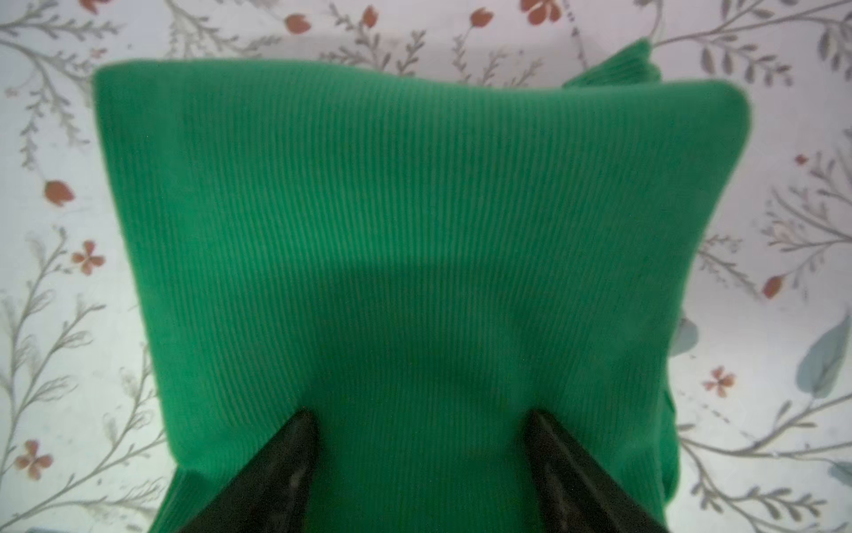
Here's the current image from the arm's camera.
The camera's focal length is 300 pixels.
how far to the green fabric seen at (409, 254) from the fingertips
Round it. 2 inches
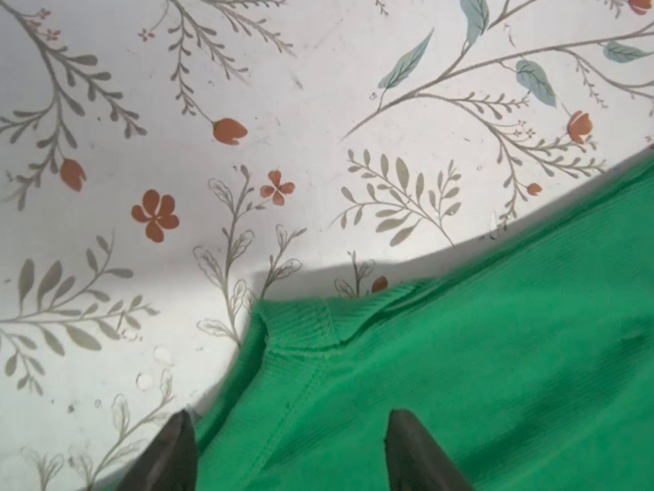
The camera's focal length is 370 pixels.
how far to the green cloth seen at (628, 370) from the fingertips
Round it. 7 inches
